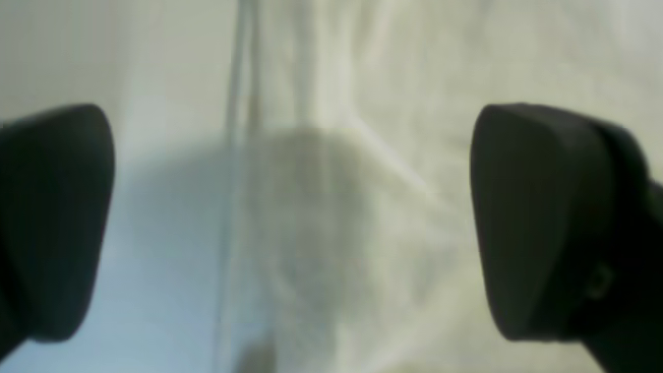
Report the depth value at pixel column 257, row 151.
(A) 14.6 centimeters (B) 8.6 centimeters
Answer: (A) 14.6 centimeters
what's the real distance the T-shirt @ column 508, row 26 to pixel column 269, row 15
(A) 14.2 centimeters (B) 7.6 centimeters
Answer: (B) 7.6 centimeters
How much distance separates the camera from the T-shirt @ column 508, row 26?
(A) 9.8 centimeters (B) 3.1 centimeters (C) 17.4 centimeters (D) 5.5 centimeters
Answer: (C) 17.4 centimeters
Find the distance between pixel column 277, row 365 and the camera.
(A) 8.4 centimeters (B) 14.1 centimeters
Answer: (B) 14.1 centimeters
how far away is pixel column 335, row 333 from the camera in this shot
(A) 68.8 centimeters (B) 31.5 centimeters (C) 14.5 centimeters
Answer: (C) 14.5 centimeters
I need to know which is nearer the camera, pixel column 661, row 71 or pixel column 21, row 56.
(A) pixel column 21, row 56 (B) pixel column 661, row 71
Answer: (A) pixel column 21, row 56
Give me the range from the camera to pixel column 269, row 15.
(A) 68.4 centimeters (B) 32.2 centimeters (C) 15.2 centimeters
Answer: (C) 15.2 centimeters
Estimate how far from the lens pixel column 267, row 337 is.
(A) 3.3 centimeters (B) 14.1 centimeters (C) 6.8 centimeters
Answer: (B) 14.1 centimeters
